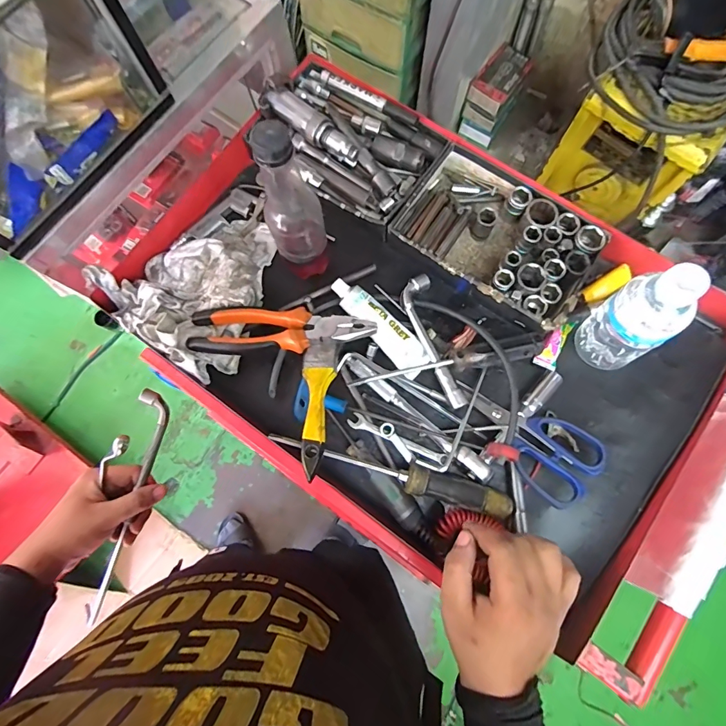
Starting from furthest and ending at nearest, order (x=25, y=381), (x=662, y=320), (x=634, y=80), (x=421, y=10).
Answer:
(x=25, y=381) > (x=421, y=10) > (x=634, y=80) > (x=662, y=320)

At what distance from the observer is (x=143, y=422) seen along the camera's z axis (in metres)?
1.38

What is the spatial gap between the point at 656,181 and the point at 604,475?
3.190ft

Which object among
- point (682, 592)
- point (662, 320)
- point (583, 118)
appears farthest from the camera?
point (583, 118)

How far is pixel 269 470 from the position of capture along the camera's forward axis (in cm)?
134.6

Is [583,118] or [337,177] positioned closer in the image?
[337,177]

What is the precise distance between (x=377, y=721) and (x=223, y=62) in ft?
2.29

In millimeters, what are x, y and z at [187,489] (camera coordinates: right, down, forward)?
(-567, 409, 1318)

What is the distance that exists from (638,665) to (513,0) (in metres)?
1.69

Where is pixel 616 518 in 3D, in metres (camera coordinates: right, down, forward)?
(0.249, 0.153, 0.401)

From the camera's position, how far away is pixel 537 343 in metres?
0.44

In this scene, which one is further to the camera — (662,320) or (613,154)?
(613,154)

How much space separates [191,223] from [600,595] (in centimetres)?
59.2

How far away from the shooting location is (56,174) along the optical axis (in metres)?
0.38

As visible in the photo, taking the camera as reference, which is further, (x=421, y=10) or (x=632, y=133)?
(x=421, y=10)

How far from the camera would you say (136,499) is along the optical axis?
1.390 feet

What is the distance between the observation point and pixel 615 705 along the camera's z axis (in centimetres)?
124.7

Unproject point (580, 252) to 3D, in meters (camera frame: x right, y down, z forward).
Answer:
(0.242, -0.123, 0.453)

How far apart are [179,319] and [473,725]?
0.46 m

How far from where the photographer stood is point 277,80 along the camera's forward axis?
0.47 meters

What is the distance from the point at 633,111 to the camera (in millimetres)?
941

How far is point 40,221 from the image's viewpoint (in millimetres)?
394

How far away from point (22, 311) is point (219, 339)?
1426mm
